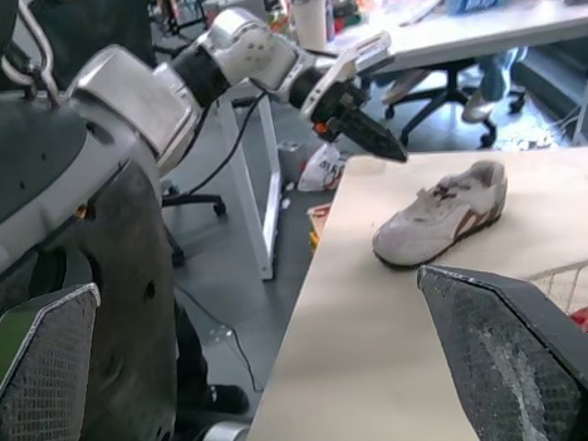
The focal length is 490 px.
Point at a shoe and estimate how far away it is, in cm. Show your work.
Position in the image: (468, 202)
Edges: (377, 255), (505, 177)
Size in the image = sqrt((505 - 377)^2 + (255 - 177)^2) = 150 px
Actual size ≈ 15.1 cm
Distance = focal length * actual size / size in the image = 490 * 15.1 / 150 = 49.3 cm
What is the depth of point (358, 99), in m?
0.496
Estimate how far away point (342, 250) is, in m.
0.568
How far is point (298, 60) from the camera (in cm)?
50.3
